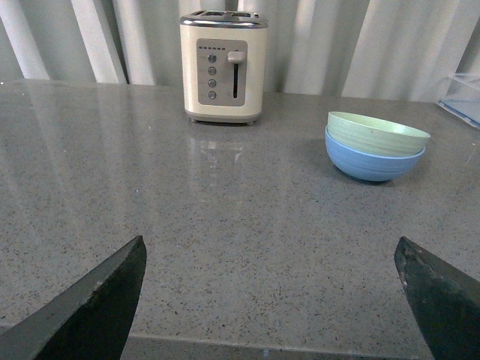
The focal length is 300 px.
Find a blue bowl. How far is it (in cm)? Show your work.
Position in the image: (361, 165)
Edges: (327, 149), (412, 167)
Apparent span = √((412 - 327)² + (167 - 149)²) = 87 px
True span ≈ 10.9 cm
Depth = focal length × true span / apparent span = 300 × 10.9 / 87 = 37.6 cm
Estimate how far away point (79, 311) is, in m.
0.07
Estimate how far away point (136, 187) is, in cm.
38.7
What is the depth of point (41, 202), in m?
0.35
